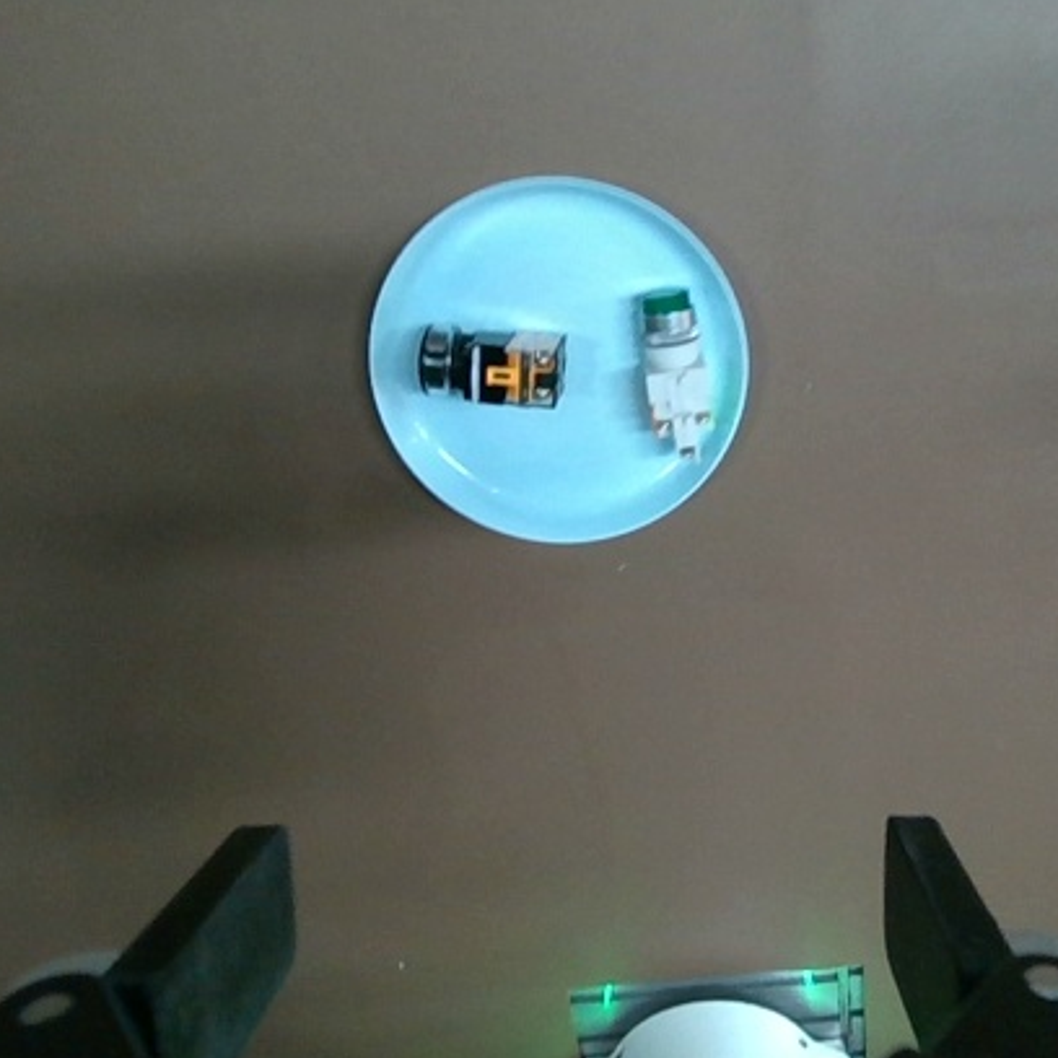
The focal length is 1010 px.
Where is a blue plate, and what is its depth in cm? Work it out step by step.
Location: (532, 255)
Endpoints: (369, 359), (748, 359)
Span in the image = 748 - 369 = 379 px
True span ≈ 18.6 cm
Depth = focal length · true span / span in the image = 1010 · 18.6 / 379 = 49.6 cm
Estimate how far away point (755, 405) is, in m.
0.519
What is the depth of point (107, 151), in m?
0.470
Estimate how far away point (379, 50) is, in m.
0.455
